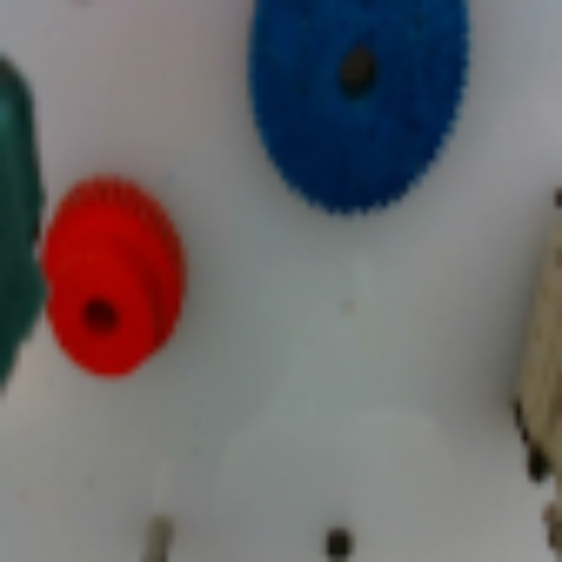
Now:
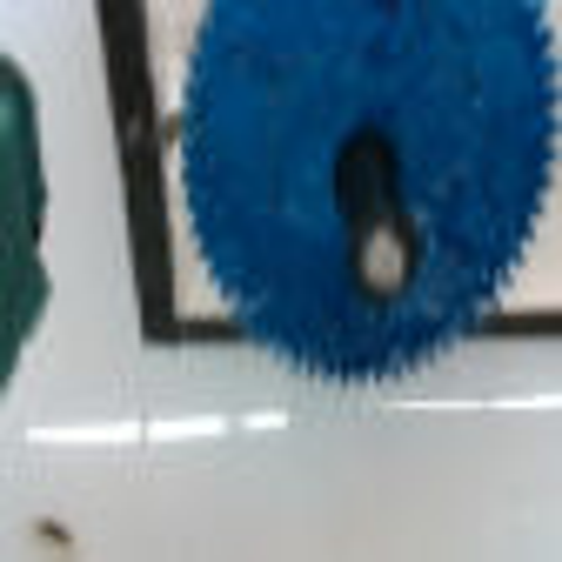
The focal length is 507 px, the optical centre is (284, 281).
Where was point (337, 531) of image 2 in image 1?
out of view
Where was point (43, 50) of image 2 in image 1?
out of view
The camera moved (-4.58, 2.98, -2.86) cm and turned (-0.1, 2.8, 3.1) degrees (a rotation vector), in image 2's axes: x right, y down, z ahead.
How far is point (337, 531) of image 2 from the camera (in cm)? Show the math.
Match in image 1: out of view, so can't triangulate
Depth by eye ≈ 39.7 cm
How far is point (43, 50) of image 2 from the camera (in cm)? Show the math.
Match in image 1: out of view, so can't triangulate
Depth by eye ≈ 29.4 cm
